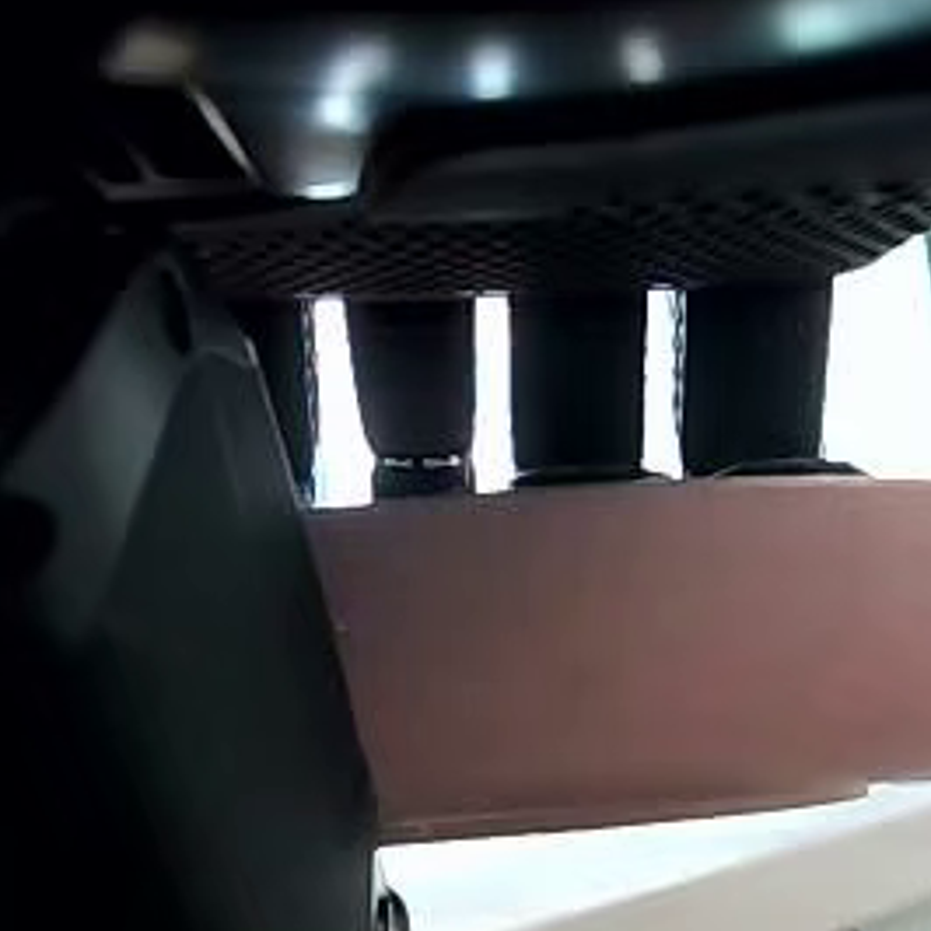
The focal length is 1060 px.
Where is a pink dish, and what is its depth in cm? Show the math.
Position in the image: (736, 642)
Endpoints: (723, 479), (749, 811)
Apparent span = √((749 − 723)² + (811 − 479)²) = 333 px
True span ≈ 2.8 cm
Distance from the camera = focal length × true span / apparent span = 1060 × 2.8 / 333 = 8.9 cm
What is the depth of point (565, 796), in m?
0.084
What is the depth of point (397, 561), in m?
0.078
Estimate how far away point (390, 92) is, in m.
0.053
